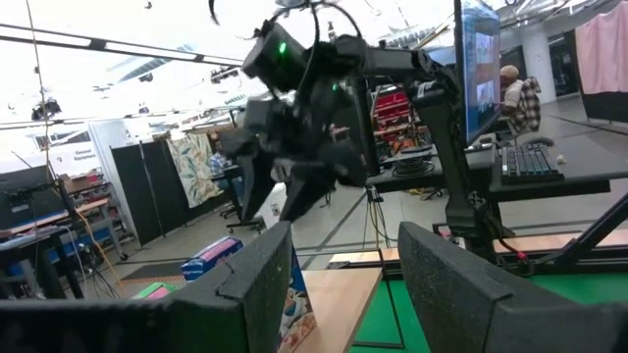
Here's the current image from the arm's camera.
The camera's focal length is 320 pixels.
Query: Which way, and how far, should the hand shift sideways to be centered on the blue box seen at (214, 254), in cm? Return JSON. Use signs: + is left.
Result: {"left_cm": 13.7}
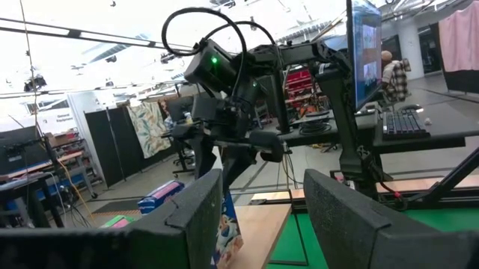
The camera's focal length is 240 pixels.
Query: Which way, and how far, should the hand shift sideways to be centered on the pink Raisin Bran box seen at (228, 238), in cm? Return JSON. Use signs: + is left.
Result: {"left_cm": 3.1}
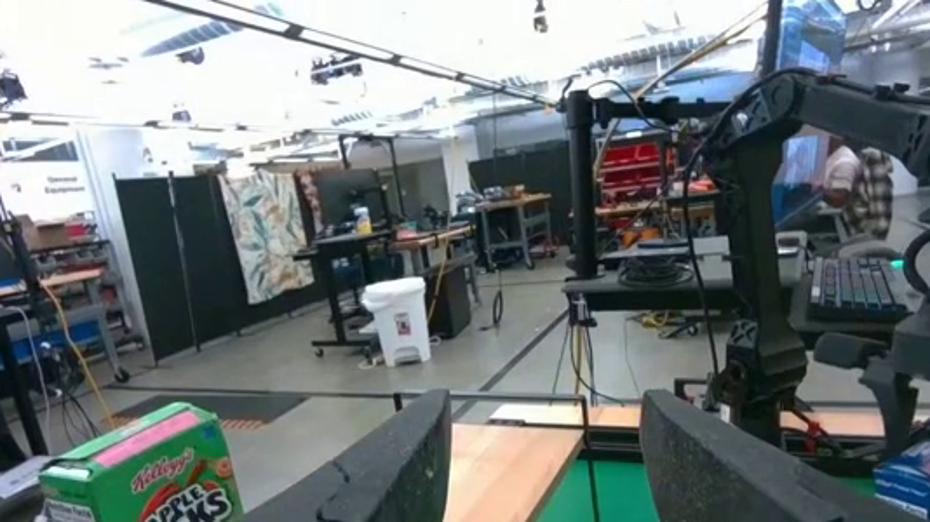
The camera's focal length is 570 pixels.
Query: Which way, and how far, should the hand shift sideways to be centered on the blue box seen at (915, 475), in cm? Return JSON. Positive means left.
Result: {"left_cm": -29.8}
